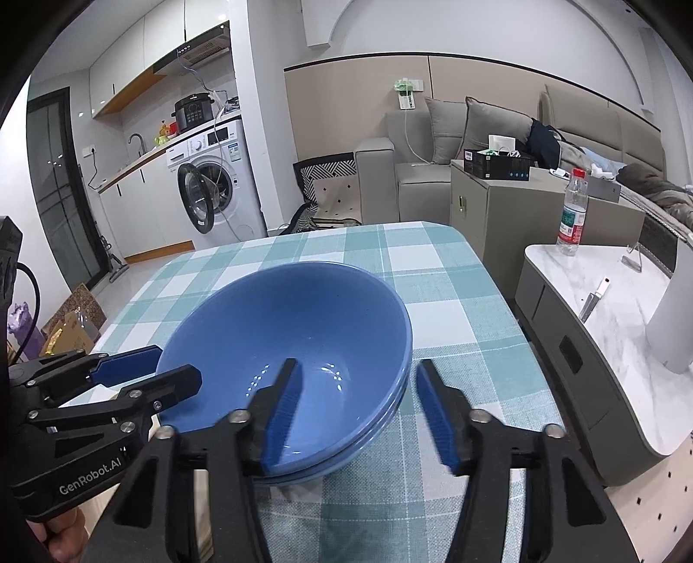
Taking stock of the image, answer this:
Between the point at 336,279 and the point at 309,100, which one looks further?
the point at 309,100

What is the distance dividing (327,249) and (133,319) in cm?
39.9

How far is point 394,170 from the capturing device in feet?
3.667

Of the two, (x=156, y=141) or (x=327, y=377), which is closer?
(x=327, y=377)

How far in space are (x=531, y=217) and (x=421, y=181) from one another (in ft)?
2.204

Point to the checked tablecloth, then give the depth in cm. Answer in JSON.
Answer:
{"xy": [441, 282], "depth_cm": 34.3}

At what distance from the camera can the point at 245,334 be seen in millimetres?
206

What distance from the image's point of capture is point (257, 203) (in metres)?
1.503

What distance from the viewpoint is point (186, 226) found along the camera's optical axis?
1.672m

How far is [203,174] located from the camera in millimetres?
1314

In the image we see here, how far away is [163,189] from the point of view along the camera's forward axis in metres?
1.458

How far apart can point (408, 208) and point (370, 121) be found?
2.976ft

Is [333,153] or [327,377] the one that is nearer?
[327,377]

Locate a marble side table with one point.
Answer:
[607,295]

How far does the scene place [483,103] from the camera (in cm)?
99.3

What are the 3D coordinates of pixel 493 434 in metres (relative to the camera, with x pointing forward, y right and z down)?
(0.065, 0.040, 0.040)

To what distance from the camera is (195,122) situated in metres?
1.196

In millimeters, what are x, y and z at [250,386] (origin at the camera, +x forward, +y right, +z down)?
(191, -86, 69)

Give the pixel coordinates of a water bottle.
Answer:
[572, 212]

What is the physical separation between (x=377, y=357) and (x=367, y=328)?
0.076 feet
